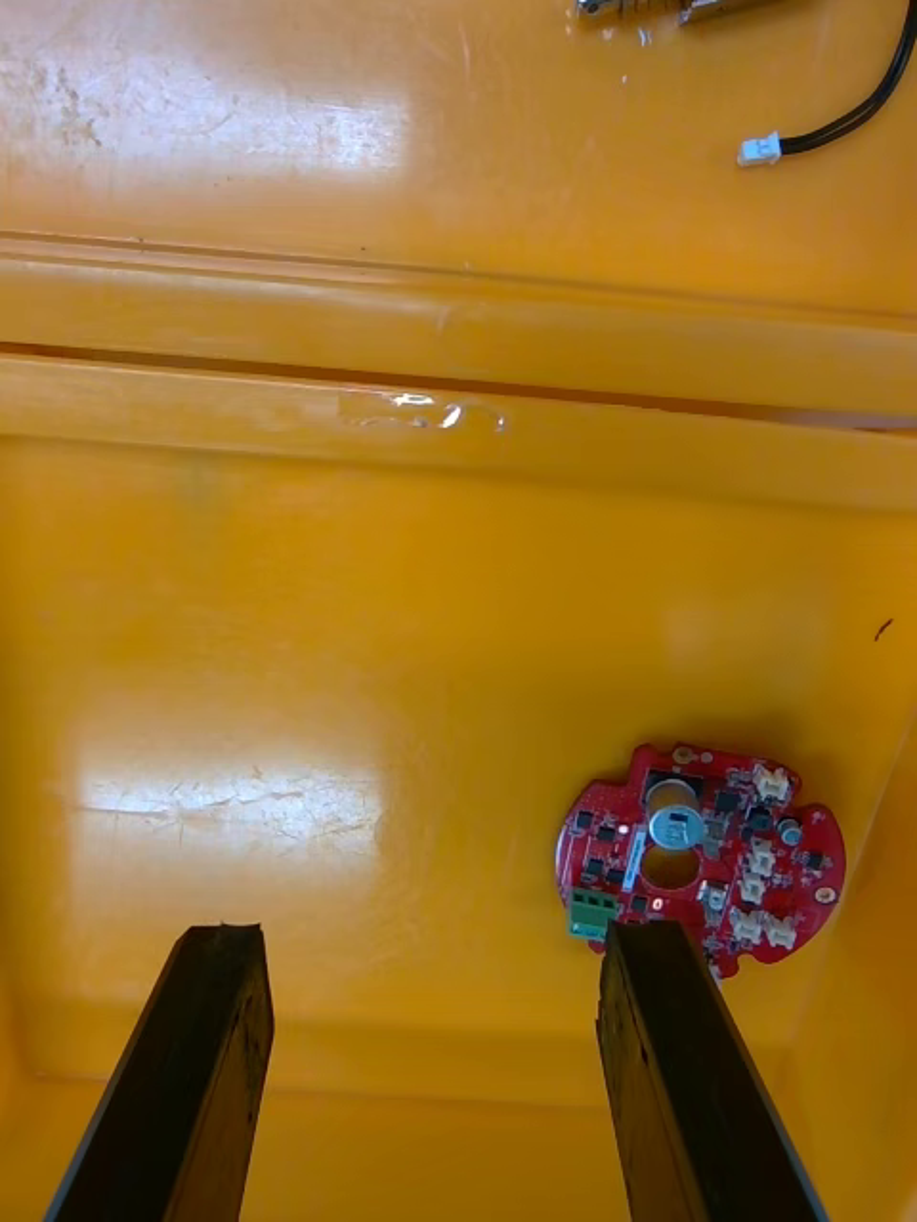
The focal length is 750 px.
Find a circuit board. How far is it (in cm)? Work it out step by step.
Location: (736, 854)
Edge pixels: (562, 830), (841, 887)
Apparent span = √((841 - 562)² + (887 - 830)²) = 285 px
Physical span ≈ 9.1 cm
Distance = focal length · physical span / apparent span = 750 · 9.1 / 285 = 23.9 cm
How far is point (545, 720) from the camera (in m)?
0.235
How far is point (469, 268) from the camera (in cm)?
18.8
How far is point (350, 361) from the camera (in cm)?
13.4
